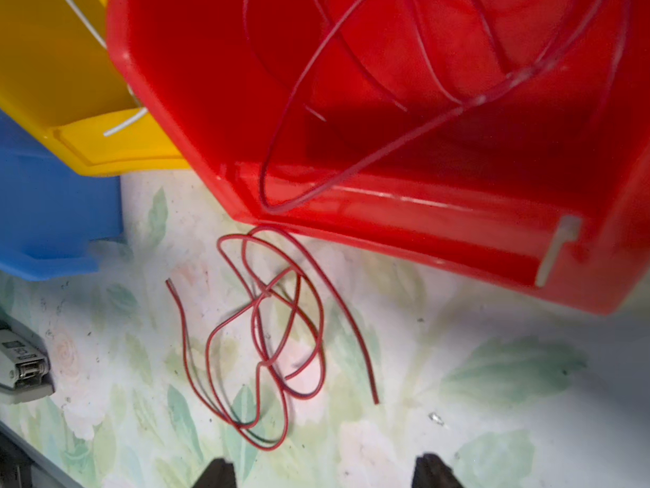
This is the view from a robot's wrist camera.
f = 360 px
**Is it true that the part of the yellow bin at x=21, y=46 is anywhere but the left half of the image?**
no

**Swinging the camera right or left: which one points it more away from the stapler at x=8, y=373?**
right

